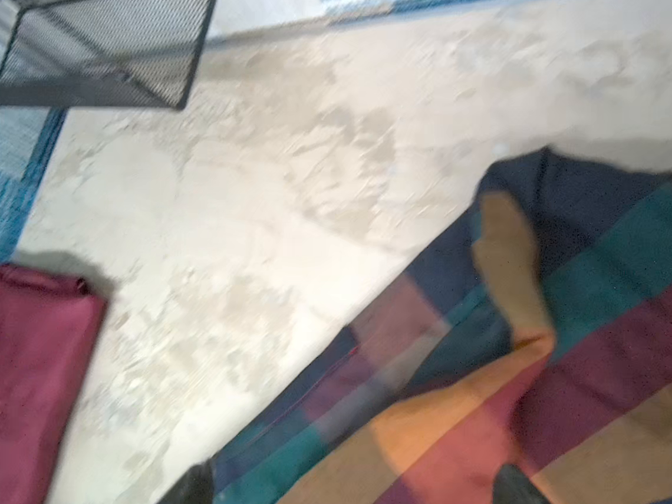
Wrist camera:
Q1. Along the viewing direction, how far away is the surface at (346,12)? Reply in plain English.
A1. It's about 369 millimeters away.

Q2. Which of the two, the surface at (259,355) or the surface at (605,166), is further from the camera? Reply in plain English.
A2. I'd go with the surface at (259,355).

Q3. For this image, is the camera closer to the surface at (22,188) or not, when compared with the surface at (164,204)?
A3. No

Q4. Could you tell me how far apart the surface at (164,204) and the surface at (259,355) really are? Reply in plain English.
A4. About 190 millimeters apart.

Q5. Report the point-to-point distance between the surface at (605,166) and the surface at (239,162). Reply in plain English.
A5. That's roughly 286 millimeters.

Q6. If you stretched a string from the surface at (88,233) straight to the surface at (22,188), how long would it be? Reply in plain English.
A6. approx 232 millimeters

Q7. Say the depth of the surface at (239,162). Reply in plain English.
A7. 372 millimeters from the camera.

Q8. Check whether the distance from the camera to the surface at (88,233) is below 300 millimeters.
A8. No

